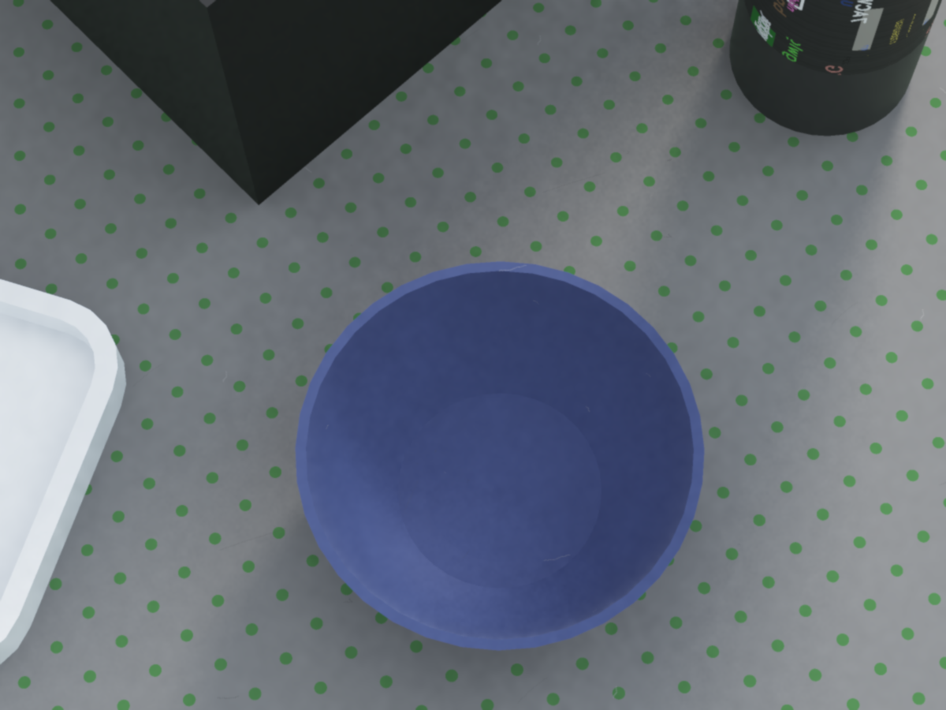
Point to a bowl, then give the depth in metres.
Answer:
(500,455), 0.603 metres

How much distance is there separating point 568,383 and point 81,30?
204 millimetres

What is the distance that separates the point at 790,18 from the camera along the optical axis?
1.938 ft

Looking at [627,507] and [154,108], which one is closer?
[627,507]

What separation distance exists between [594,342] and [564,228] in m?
0.055

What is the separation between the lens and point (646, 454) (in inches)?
23.18

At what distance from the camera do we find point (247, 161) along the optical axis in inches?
24.02

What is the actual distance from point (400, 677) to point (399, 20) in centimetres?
19.9

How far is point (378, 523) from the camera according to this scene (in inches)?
23.19

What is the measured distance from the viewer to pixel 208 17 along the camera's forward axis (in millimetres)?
532

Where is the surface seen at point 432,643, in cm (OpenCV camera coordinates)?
(-1.2, 8.4, 58.7)

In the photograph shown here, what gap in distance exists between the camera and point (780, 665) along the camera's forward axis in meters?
0.583

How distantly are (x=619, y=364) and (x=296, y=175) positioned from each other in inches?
4.98

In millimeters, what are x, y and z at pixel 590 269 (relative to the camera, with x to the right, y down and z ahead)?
(37, -27, 629)

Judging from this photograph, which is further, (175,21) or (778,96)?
(778,96)

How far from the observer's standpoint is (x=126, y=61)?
25.27 inches

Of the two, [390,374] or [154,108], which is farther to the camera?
[154,108]

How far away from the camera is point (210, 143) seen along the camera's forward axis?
63.1cm
